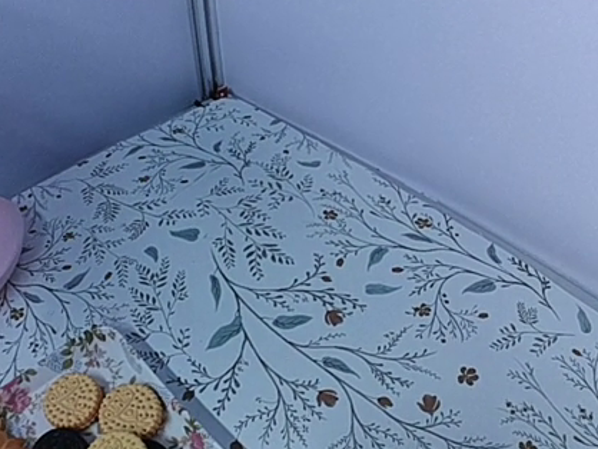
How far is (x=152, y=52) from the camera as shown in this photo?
0.655m

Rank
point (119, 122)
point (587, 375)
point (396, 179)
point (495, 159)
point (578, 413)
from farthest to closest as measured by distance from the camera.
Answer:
point (119, 122), point (396, 179), point (495, 159), point (587, 375), point (578, 413)

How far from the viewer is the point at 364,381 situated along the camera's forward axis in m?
0.344

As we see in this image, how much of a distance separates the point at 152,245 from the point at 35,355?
0.509 ft

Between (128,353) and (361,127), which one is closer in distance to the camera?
(128,353)

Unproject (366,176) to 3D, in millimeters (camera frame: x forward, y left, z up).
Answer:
(532, -75, 53)

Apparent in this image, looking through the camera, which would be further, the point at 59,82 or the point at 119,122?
the point at 119,122

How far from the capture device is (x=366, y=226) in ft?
1.539

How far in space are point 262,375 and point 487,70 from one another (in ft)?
1.045

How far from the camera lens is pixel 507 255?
0.434m

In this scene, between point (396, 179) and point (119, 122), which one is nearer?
point (396, 179)

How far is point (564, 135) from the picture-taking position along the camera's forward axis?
1.205ft

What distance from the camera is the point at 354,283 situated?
16.39 inches

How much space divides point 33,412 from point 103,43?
1.581ft

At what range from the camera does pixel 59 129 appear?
2.008ft

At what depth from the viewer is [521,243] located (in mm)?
451

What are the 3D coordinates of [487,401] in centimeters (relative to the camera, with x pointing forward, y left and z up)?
(32.3, -13.8, -12.9)

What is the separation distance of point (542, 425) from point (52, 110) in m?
0.657

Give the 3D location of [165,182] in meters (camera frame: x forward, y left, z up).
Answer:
(0.538, 0.151, 0.048)

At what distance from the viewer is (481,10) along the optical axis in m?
0.371

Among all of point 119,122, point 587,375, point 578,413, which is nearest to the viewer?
point 578,413

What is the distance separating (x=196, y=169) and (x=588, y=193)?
0.413 metres

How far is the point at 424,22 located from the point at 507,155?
0.480 ft
